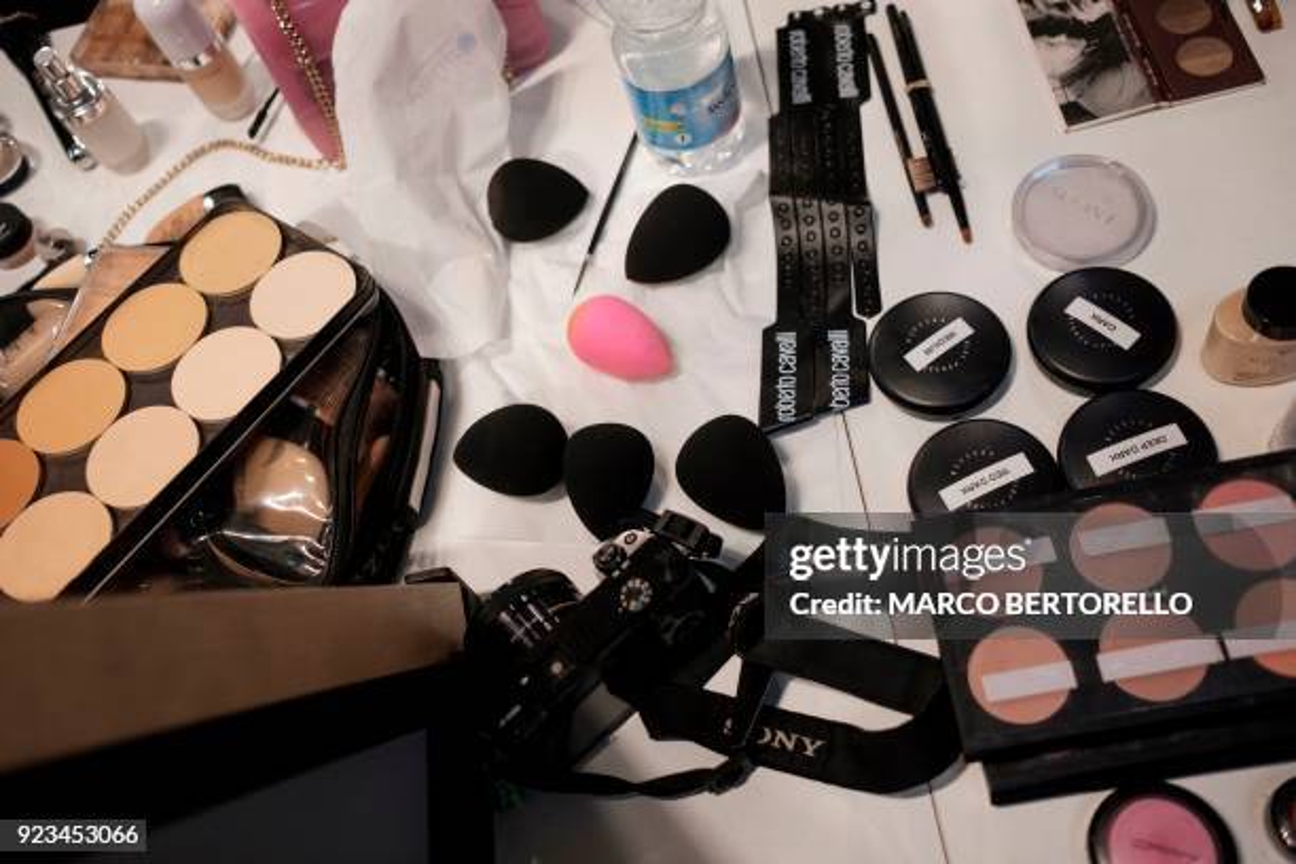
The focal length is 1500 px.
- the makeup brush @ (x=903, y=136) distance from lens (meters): 0.80
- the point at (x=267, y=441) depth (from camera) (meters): 0.75
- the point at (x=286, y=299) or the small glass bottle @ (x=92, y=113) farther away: small glass bottle @ (x=92, y=113)
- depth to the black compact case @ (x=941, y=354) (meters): 0.73
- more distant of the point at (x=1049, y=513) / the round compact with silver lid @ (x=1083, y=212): round compact with silver lid @ (x=1083, y=212)
